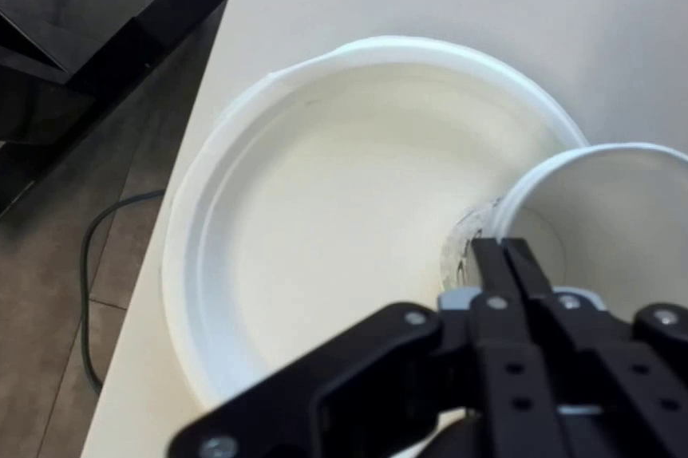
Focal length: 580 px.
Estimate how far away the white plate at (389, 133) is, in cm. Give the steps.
Actual size ≈ 20.5 cm
Edges: (162, 277), (551, 98)
Size in pixels = √((551 - 162)² + (277 - 98)²) = 428 px
Depth = focal length × actual size / size in pixels = 580 × 20.5 / 428 = 27.8 cm
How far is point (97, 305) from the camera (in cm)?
109.6
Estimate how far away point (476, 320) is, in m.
0.121
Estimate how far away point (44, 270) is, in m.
1.075
